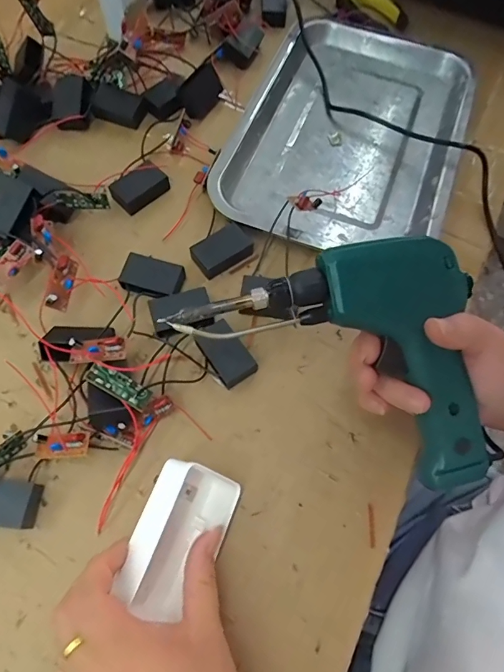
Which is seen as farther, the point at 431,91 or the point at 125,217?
the point at 431,91

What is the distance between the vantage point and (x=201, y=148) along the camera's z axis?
408 millimetres

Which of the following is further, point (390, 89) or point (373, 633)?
point (390, 89)

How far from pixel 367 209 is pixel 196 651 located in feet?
1.19

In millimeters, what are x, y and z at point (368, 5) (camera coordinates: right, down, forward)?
(145, -413, 523)

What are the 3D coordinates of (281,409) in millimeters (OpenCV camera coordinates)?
(22, 57, 324)

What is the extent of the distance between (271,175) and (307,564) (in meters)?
0.34

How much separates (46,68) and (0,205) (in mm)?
195

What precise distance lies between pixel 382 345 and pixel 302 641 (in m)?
0.20

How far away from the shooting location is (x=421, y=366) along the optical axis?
0.883 feet

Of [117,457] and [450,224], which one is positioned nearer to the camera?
[117,457]

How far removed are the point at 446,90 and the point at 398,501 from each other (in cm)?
44.2

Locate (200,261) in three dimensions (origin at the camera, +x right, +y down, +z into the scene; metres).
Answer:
(-0.045, -0.065, 0.363)

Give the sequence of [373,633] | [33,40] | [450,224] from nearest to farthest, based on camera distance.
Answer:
[373,633] < [450,224] < [33,40]

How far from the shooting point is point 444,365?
10.48 inches

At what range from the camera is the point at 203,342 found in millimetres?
335

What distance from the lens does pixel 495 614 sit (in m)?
0.22

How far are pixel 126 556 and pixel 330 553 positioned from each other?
0.443 ft

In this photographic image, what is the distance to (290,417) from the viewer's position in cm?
32.2

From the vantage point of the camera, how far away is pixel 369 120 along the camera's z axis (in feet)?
1.39

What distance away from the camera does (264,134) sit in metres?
0.43

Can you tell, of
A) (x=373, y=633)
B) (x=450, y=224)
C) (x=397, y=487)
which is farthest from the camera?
(x=450, y=224)

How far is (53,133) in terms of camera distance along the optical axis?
1.365 feet
